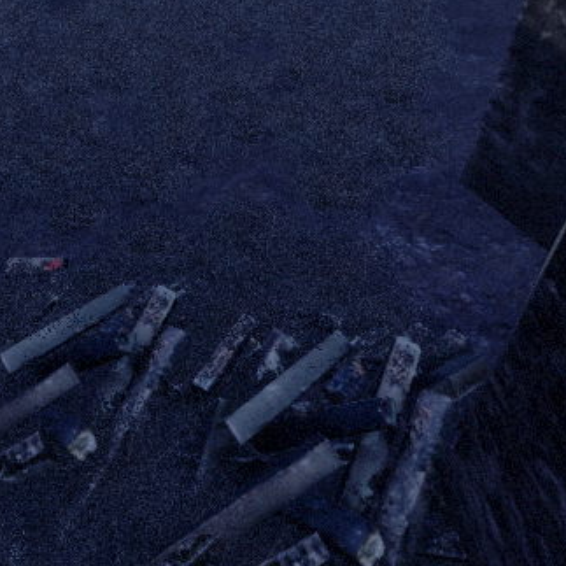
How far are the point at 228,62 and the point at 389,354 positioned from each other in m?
5.66

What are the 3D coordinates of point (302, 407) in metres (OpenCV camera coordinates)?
(0.11, 0.95, 4.59)

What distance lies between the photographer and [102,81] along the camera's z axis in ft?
27.5

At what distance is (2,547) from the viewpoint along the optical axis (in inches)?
138

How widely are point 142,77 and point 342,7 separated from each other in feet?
13.6

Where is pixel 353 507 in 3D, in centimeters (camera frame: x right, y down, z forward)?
(41, 145, 400)

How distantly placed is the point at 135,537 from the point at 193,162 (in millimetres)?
4610

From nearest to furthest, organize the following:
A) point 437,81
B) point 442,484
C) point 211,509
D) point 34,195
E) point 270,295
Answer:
1. point 211,509
2. point 442,484
3. point 270,295
4. point 34,195
5. point 437,81

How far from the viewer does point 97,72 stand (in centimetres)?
827

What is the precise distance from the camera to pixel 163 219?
19.3ft

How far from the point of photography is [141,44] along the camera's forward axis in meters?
8.99

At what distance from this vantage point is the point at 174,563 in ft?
11.3

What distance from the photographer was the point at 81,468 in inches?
157

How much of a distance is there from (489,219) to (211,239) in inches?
122

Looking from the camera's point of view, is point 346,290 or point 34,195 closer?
point 346,290

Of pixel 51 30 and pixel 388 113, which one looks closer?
pixel 388 113

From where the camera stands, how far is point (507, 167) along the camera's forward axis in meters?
6.31

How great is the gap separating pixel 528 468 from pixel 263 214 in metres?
3.59

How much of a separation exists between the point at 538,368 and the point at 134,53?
7705mm

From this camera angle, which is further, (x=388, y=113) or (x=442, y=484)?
(x=388, y=113)

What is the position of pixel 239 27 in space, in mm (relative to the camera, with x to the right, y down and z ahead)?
(-779, -4445, 9363)

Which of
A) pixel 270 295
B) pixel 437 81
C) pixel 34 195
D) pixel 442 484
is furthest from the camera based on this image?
pixel 437 81

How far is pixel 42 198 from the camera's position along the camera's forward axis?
19.8 feet
